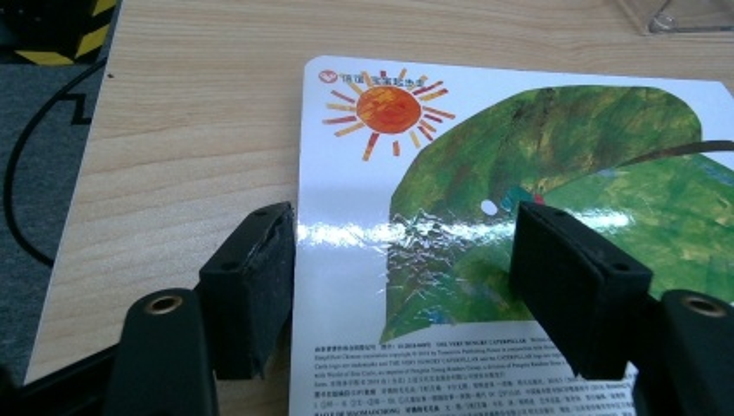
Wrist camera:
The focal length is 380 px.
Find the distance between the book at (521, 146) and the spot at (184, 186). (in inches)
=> 4.5
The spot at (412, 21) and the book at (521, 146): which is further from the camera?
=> spot at (412, 21)
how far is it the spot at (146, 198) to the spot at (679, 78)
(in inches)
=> 9.7
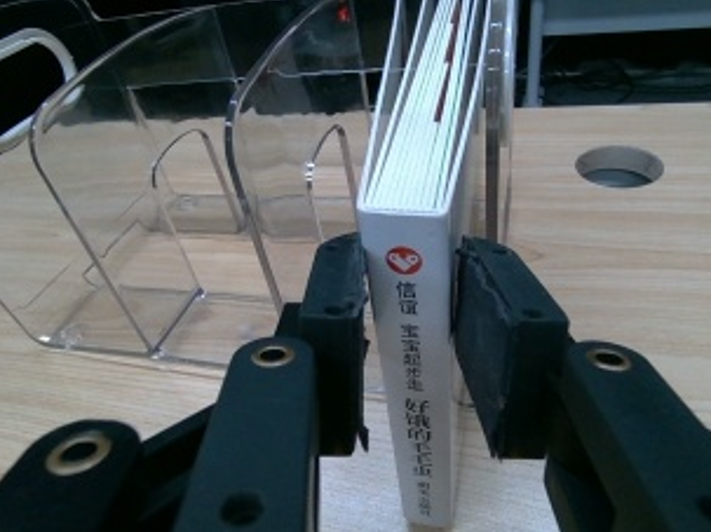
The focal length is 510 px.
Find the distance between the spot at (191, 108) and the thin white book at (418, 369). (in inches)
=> 8.2
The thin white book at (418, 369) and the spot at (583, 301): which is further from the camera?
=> spot at (583, 301)
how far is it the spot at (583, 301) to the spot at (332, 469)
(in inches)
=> 5.4
